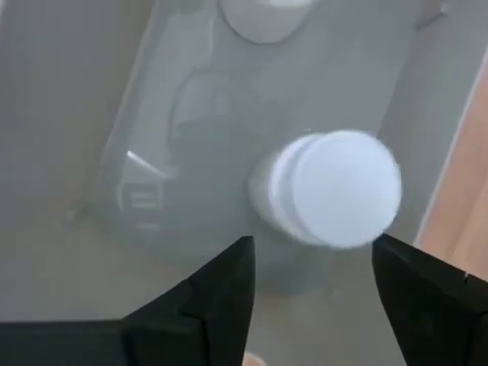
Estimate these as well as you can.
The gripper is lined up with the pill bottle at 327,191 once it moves 3 millimeters right and 22 millimeters up.
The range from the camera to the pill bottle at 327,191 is 95 millimeters.
